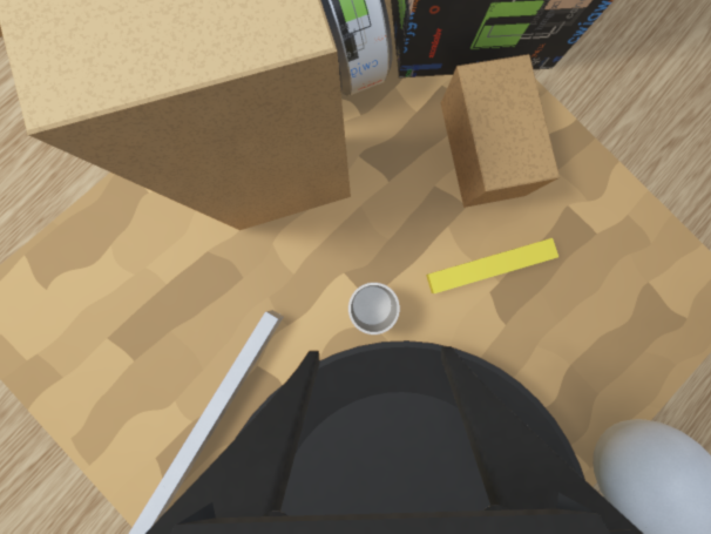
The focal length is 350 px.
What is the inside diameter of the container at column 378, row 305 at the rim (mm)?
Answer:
29
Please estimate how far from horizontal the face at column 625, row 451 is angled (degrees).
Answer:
76
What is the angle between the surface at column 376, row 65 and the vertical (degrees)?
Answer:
12
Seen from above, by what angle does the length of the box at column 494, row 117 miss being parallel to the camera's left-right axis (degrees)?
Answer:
79
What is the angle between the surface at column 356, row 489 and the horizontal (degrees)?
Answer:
0
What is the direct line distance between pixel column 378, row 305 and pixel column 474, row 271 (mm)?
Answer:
73
